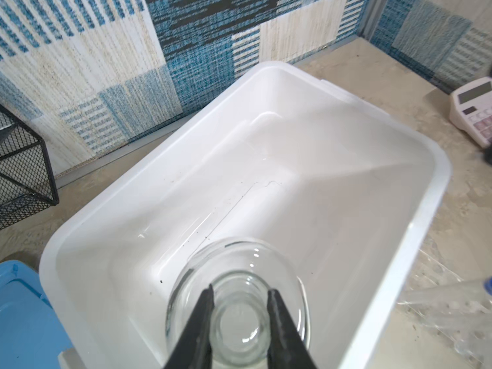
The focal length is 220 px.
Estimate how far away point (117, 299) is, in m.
0.209
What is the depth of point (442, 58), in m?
0.524
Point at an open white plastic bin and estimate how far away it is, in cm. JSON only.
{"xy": [314, 149], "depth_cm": 32.9}
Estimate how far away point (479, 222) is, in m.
0.358
